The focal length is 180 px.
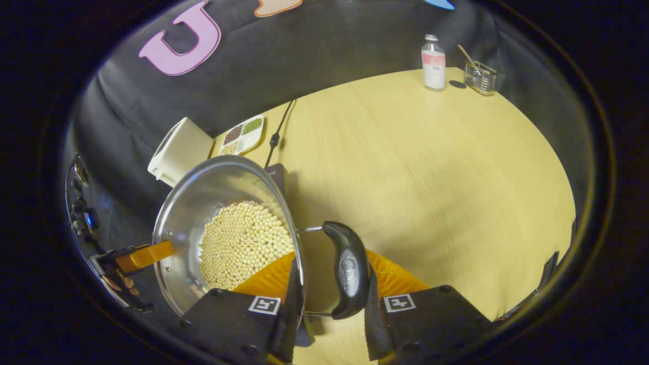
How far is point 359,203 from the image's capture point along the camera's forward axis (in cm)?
27.4

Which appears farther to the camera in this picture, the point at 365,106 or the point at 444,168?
the point at 365,106

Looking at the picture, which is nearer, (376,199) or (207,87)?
(376,199)

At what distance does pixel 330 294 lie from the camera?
0.205 meters

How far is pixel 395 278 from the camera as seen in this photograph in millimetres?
90

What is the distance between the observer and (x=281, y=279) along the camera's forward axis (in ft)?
0.307

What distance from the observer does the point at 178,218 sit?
21.5 centimetres

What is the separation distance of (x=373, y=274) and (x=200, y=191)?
25.3 cm

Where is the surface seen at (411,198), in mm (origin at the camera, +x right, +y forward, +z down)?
(134, 248, 28)

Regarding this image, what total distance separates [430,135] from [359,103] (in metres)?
0.203

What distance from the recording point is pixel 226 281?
0.609ft

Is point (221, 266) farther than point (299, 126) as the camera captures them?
No

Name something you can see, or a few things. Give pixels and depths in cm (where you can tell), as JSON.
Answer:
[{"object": "pot", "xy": [205, 192], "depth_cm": 22.0}, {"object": "small bottle", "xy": [432, 63], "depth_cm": 27.0}, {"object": "wire holder", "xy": [480, 77]}, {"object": "cooktop", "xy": [279, 174], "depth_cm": 28.9}]

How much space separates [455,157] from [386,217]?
0.181m

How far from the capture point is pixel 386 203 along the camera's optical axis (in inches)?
10.20

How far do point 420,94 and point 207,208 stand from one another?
54.5 cm

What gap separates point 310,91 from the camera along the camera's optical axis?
0.485 metres

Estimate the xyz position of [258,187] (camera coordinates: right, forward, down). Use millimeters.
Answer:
(-75, 192, 6)
